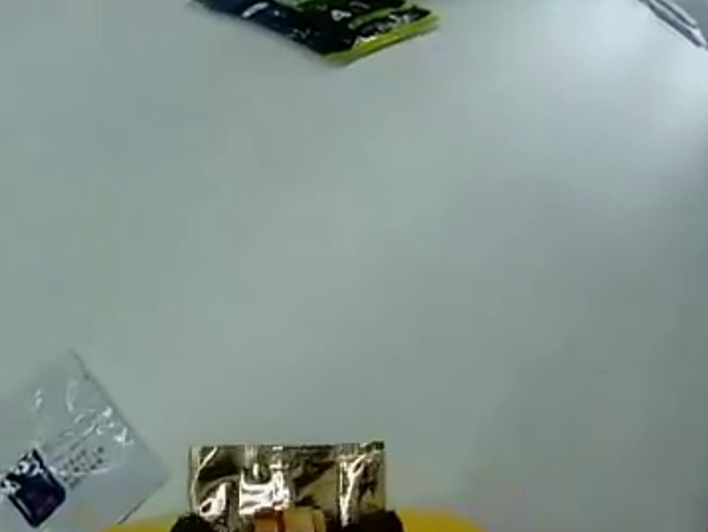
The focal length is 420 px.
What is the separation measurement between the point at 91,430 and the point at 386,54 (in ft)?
0.831

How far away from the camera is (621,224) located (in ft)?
0.659

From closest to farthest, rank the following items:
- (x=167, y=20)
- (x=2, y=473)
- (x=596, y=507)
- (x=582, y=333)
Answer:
(x=2, y=473)
(x=596, y=507)
(x=582, y=333)
(x=167, y=20)

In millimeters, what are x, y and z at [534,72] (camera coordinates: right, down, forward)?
(139, -146, 268)

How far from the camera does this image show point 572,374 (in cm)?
15.0

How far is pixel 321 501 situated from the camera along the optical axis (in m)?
0.114

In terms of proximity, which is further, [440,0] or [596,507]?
[440,0]

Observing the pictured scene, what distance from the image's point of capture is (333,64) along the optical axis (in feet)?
0.742

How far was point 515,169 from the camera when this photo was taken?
202 millimetres

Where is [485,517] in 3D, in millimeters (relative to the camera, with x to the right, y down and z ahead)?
(48, 81, 118)

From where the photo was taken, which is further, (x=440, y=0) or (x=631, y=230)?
(x=440, y=0)

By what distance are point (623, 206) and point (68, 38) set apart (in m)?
0.399

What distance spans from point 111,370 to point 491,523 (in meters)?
0.143

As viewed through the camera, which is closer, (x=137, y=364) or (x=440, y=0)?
(x=137, y=364)

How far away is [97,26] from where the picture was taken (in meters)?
0.244

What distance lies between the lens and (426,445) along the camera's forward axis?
12.8cm

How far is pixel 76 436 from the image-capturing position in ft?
0.358

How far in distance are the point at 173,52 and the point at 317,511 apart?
0.851ft

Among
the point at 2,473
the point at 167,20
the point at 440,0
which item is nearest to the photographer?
the point at 2,473

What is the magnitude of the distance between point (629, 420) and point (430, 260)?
0.114m

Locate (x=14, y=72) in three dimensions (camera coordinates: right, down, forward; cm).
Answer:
(-24.0, -16.2, 21.2)

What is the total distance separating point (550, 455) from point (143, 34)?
1.094ft

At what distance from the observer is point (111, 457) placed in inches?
4.27
